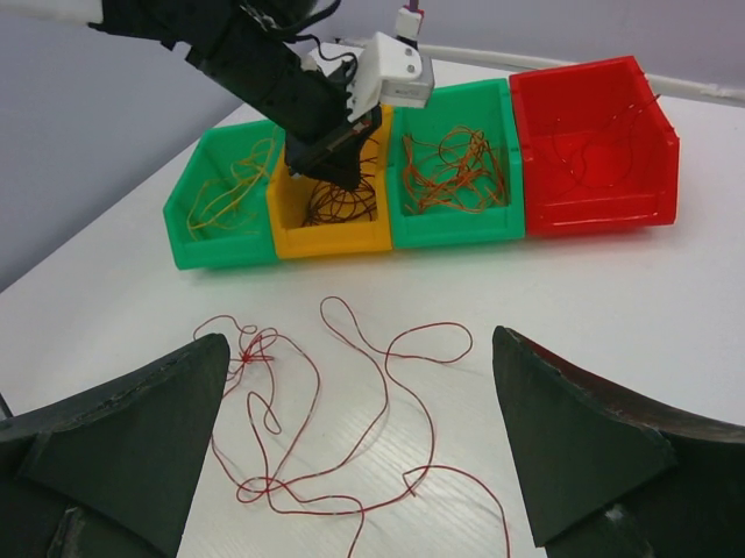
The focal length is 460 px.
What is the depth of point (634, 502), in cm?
6.8
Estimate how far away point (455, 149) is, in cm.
51.5
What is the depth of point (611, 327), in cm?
36.0
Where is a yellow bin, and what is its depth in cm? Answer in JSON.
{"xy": [288, 194], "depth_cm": 47.4}
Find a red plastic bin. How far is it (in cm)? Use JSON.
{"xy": [598, 140], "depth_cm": 48.4}
